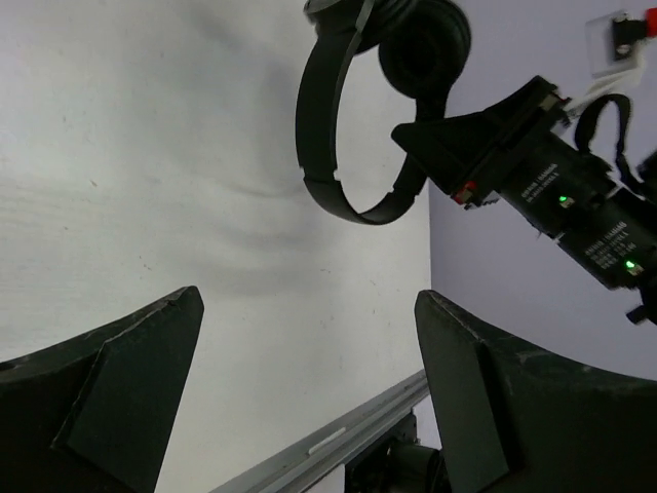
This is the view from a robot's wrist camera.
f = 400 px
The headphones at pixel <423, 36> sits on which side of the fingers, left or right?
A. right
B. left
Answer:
A
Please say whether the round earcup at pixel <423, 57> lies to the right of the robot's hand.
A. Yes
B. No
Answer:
A
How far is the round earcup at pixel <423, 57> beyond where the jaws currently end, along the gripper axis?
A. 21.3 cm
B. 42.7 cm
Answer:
A
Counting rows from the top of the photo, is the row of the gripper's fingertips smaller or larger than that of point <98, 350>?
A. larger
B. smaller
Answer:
B
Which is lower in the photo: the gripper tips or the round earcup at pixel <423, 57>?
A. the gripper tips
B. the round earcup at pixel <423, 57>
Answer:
A
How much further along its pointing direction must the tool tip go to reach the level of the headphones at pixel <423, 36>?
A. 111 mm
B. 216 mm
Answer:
B
